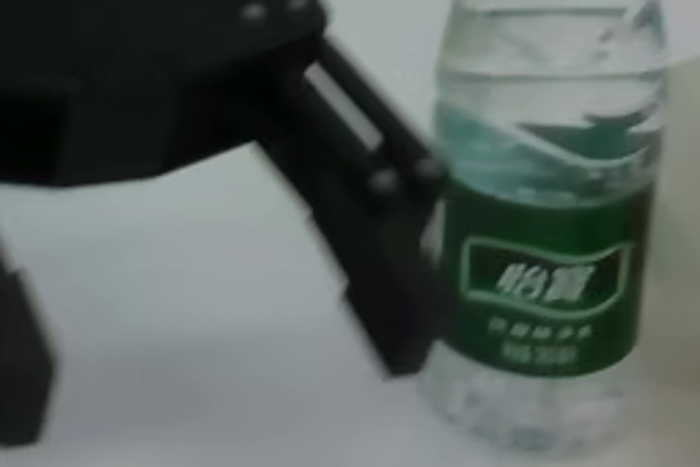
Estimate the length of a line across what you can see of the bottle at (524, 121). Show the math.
Actual span ≈ 5.6 cm
Endpoints: (438, 114), (659, 134)
Span in the image = sqrt((659 - 438)^2 + (134 - 114)^2) = 222 px
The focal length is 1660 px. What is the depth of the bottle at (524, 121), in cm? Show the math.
Distance from the camera = focal length * actual span / span in the image = 1660 * 5.6 / 222 = 41.9 cm
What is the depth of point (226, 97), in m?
0.309
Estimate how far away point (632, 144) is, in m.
0.424
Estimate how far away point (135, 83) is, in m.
0.292
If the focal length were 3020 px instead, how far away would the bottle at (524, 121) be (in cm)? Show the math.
Distance from the camera = focal length * actual span / span in the image = 3020 * 5.6 / 222 = 76.2 cm
